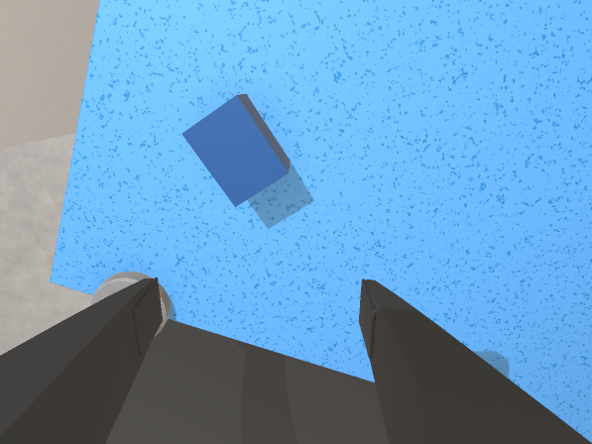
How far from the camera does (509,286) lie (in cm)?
46.5

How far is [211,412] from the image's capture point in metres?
0.702

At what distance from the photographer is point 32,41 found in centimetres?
77.4

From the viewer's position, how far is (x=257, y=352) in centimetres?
89.6

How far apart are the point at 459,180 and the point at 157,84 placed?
339 millimetres

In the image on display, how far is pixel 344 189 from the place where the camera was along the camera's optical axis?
1.396 feet

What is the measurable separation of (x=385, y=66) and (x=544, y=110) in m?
0.174

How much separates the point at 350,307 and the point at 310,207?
0.140m

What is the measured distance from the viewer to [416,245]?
1.468ft

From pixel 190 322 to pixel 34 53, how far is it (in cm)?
70.7

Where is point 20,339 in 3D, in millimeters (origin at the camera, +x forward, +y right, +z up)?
(1428, -1031, -440)

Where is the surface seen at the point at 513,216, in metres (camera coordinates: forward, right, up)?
(0.435, 0.247, 0.006)

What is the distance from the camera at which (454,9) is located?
1.198 feet

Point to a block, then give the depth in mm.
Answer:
[238,149], 346 mm

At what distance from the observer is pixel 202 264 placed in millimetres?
457
